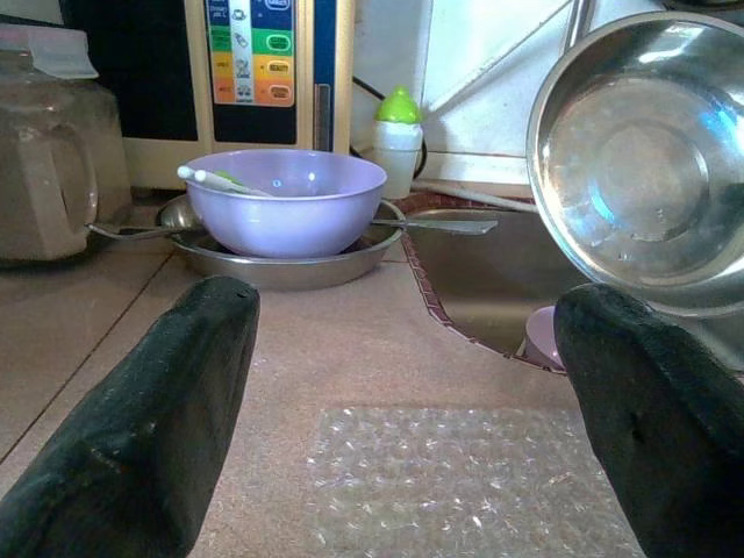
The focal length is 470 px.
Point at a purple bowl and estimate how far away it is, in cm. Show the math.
Location: (285, 201)
Endpoints: (188, 204), (379, 204)
Size in the image = 379 − 188 = 191 px
Real size ≈ 12.5 cm
Distance = focal length × real size ÷ size in the image = 470 × 12.5 ÷ 191 = 30.8 cm
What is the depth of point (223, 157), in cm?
36.3
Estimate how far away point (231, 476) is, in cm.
18.0
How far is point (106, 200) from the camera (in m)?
0.336
